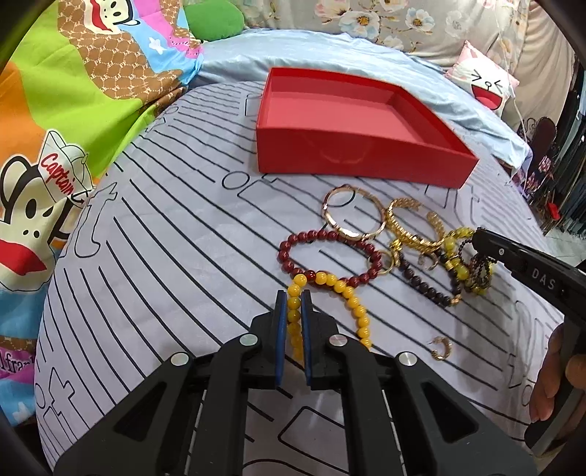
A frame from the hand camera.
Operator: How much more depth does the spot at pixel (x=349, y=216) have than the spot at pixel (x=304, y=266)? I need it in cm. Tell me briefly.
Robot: About 2.7 centimetres.
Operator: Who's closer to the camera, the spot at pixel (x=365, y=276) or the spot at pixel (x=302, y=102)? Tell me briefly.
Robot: It's the spot at pixel (x=365, y=276).
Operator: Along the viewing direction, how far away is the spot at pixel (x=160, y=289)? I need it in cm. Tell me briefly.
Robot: 13.6 centimetres.
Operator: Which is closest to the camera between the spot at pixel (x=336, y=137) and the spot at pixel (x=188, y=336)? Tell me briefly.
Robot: That's the spot at pixel (x=188, y=336).
